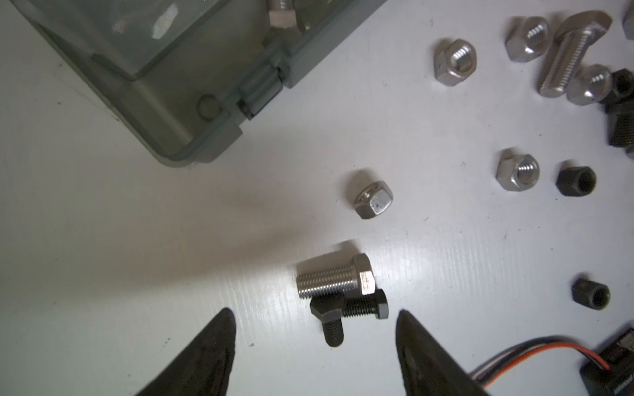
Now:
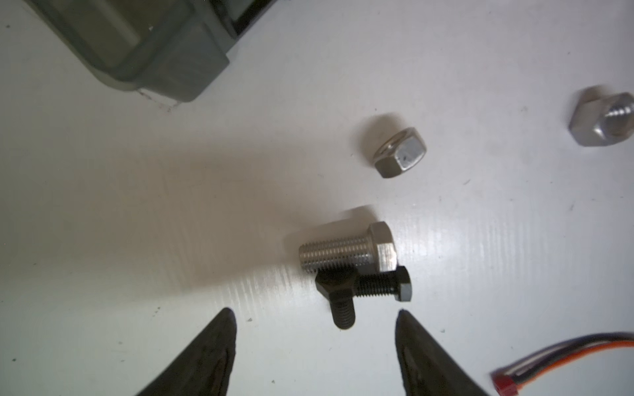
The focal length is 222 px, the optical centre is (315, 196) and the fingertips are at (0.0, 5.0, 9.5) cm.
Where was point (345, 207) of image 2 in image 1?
[333, 241]
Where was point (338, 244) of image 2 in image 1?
[329, 272]
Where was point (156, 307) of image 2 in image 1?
[166, 338]
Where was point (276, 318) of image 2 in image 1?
[275, 342]
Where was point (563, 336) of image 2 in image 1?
[512, 342]
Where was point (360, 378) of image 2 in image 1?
[349, 392]
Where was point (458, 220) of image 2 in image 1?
[422, 249]
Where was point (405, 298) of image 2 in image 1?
[383, 316]
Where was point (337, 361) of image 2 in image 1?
[329, 378]
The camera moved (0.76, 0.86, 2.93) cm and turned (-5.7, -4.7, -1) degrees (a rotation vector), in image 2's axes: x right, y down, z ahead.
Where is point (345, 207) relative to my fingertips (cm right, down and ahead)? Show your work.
In image 1: (333, 241)
Lens distortion: small, but non-square pixels can throw off triangulation
Depth by eye ≈ 12.4 cm
Right of the camera = (x − centre x) × depth ÷ focal length = (345 − 315) × 12.4 ÷ 222 = 1.7 cm
Down from the camera = (y − centre y) × depth ÷ focal length = (207 − 196) × 12.4 ÷ 222 = 0.6 cm
From the fingertips = (right, down, depth) − fingertips = (1.7, 0.6, 12.4) − (0.0, 5.0, 9.5) = (1.7, -4.4, 2.9) cm
Between the fingers? no
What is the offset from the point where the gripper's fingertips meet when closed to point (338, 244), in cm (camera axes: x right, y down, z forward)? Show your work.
In image 1: (329, 272)
Lens distortion: small
Corrected for the turn = (329, 272) rotated by (5.7, 4.7, 1) degrees = (346, 249)
Shift in x = 346 − 338 = 8 px, too small to triangulate
Depth by eye ≈ 12.1 cm
Right of the camera ≈ 1.3 cm
Down from the camera ≈ 2.4 cm
From the fingertips = (right, down, depth) − fingertips = (1.3, 2.4, 12.1) − (0.0, 5.0, 9.5) = (1.3, -2.6, 2.6) cm
Between the fingers? no
